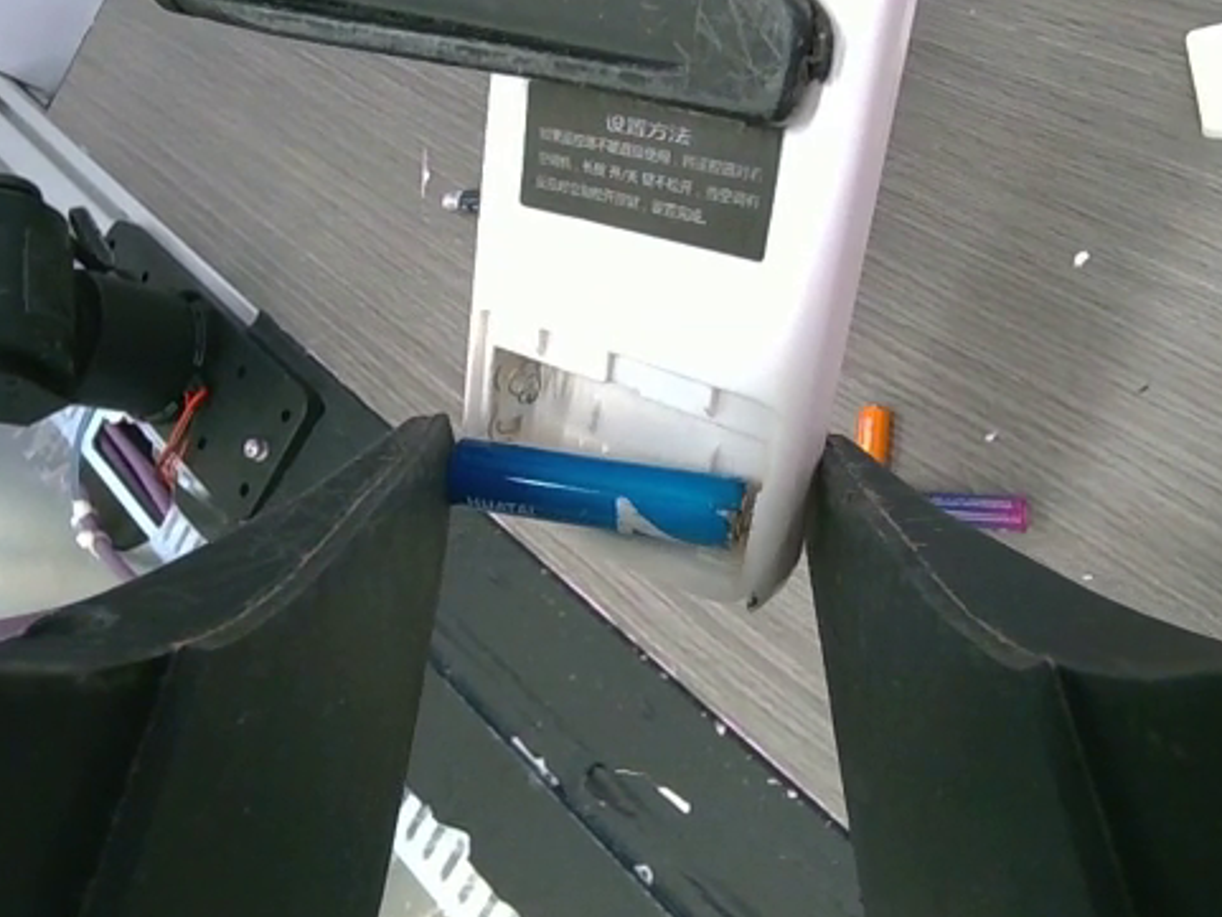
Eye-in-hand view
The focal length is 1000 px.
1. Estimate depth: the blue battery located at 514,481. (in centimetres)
14.1 centimetres
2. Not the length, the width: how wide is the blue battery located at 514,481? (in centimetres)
1.0 centimetres
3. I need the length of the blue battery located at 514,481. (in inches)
1.7 inches
